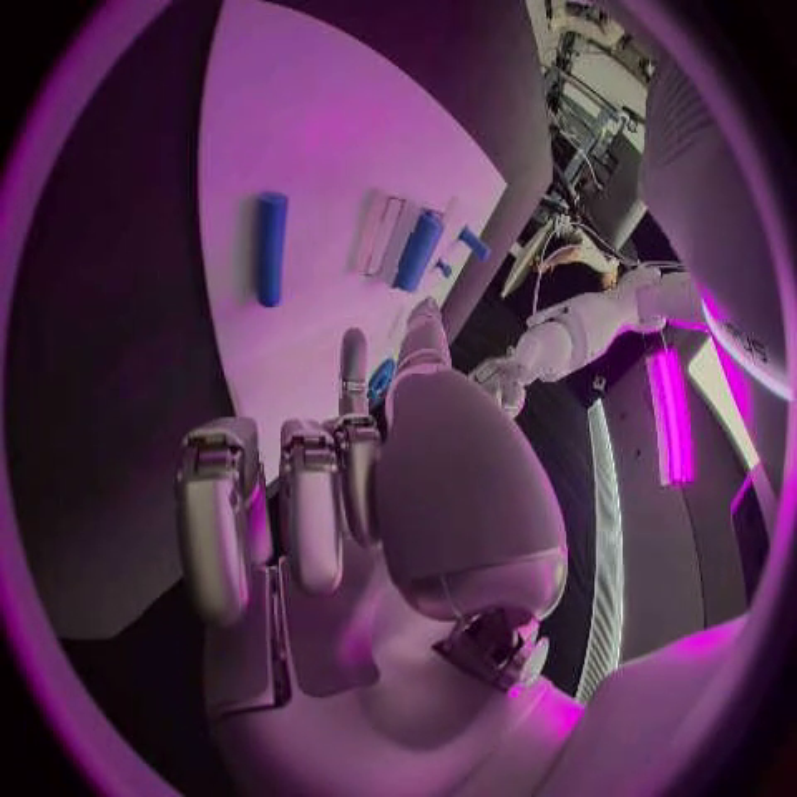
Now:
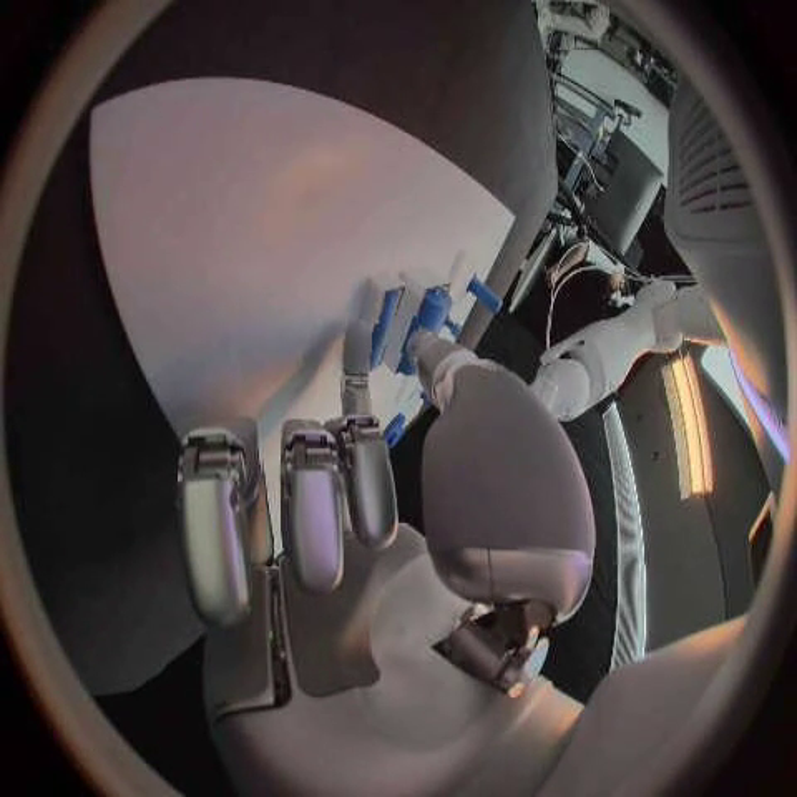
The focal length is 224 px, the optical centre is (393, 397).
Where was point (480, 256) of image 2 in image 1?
[474, 209]
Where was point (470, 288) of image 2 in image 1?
[463, 236]
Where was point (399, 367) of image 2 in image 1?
[396, 281]
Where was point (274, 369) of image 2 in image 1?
[293, 238]
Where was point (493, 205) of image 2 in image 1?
[487, 166]
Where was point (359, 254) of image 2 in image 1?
[371, 163]
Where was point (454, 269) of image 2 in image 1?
[447, 212]
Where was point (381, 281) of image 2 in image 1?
[383, 190]
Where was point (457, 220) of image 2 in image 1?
[452, 165]
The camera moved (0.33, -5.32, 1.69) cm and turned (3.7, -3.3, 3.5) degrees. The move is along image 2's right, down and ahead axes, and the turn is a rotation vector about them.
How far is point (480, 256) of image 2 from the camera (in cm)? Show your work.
Same point in image 1: (474, 209)
Lens distortion: too large to triangulate
Estimated depth ≈ 23.9 cm
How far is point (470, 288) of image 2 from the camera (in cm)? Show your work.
Same point in image 1: (463, 236)
Lens distortion: too large to triangulate
Estimated depth ≈ 24.5 cm
